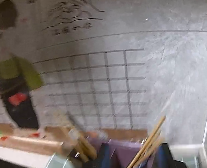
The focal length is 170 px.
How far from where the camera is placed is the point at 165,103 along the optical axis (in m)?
0.343

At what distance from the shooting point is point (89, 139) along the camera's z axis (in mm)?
398

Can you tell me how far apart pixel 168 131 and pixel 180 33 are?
22.9 cm

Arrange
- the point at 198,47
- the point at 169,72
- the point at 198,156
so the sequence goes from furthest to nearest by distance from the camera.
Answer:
the point at 198,156 → the point at 169,72 → the point at 198,47

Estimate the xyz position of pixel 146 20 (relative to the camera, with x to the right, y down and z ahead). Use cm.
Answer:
(7.6, -12.3, 29.3)

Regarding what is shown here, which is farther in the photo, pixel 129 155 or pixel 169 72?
pixel 129 155

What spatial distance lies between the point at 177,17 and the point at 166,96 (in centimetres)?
16.8

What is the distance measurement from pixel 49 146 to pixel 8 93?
0.218 metres

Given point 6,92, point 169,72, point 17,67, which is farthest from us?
point 6,92

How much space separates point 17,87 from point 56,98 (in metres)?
0.147

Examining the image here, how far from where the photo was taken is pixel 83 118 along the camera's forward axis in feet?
1.385

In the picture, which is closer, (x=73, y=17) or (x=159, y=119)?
(x=73, y=17)

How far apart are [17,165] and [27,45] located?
1.306ft

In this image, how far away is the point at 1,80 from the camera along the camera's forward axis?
0.465 meters

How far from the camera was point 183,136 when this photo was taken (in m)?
0.360

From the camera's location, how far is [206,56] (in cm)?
27.9

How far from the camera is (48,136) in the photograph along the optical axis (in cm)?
49.1

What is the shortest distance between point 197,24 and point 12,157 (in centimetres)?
70.4

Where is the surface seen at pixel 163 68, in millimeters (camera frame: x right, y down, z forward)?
(119, -32, 317)

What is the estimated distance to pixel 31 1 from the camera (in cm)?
34.1

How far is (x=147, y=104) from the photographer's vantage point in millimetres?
356

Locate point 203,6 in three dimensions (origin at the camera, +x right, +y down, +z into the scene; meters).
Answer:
(0.177, -0.155, 0.248)

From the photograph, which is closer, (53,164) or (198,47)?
(198,47)
